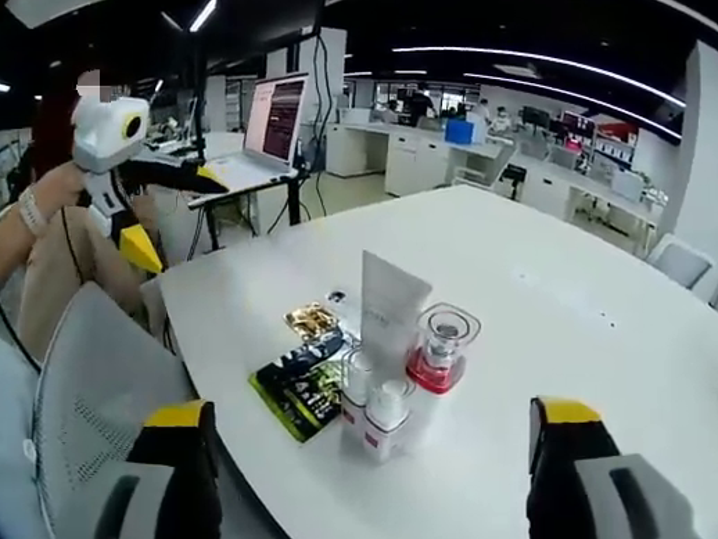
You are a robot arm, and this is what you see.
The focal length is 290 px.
Does pixel x=232, y=396 sit beyond the 140 millimetres mark from the camera? (yes/no)
Yes.
Farther one, the desk @ x=599, y=342 or the white tube @ x=388, y=305?
desk
how much further is pixel x=478, y=437 than pixel x=368, y=431 from the cam
[millimetres]
45
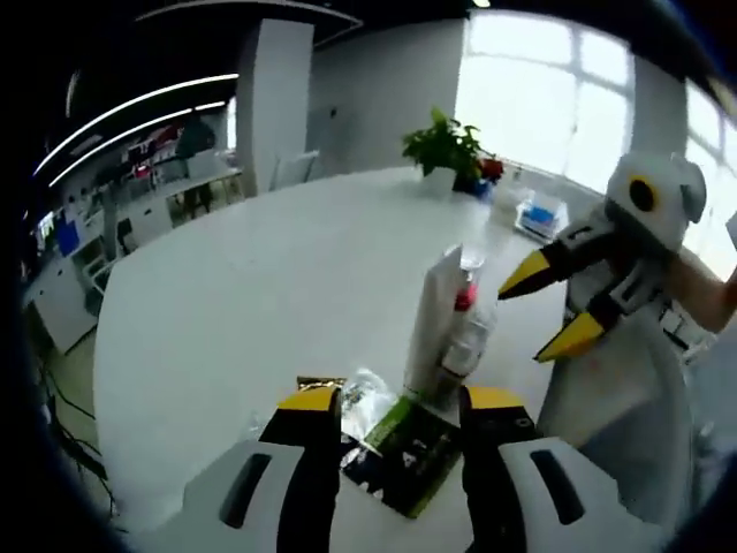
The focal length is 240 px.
Does pixel x=266, y=263 sit beyond the 300 millimetres mark from the camera? (yes/no)
Yes.
Farther one, the white tube @ x=435, y=328 or the dark green-and-black sachet @ x=404, y=449?
dark green-and-black sachet
